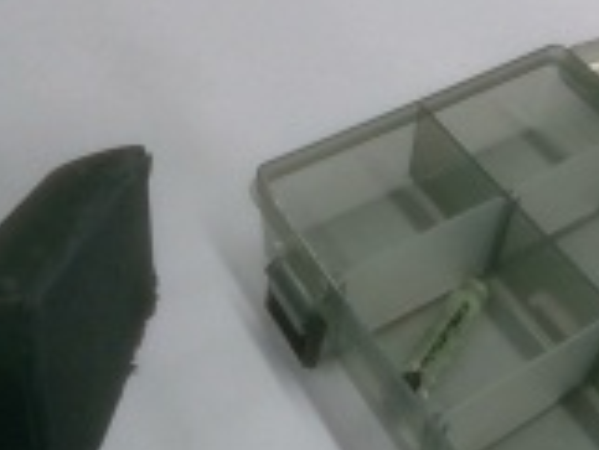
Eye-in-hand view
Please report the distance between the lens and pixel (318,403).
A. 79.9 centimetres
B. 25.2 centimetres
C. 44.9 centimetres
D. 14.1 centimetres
B
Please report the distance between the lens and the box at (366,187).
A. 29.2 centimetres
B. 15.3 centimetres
A
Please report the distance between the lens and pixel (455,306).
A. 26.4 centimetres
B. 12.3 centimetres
A
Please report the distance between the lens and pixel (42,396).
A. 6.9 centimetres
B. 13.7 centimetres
A
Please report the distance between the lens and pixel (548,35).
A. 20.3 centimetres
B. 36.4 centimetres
B
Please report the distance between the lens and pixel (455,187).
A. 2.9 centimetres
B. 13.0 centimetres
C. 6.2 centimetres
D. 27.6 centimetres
D
